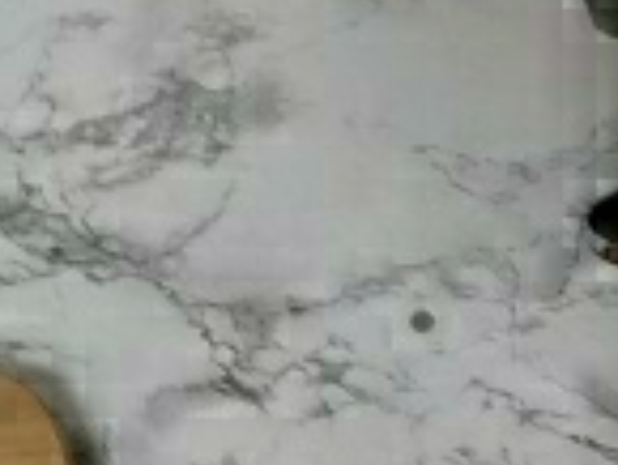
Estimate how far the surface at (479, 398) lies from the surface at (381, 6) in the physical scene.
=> About 11.4cm.
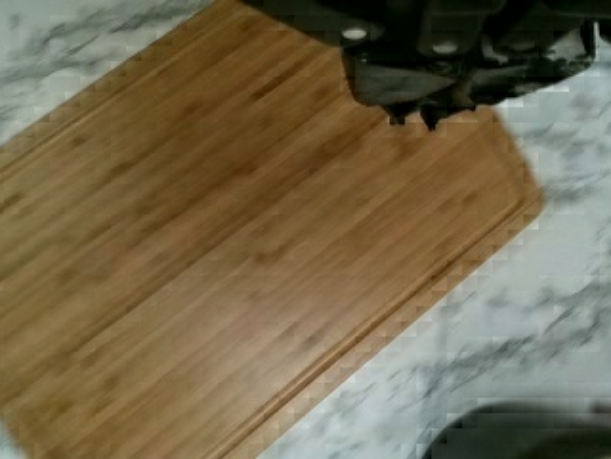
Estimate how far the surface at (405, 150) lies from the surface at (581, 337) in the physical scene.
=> About 20.2cm.
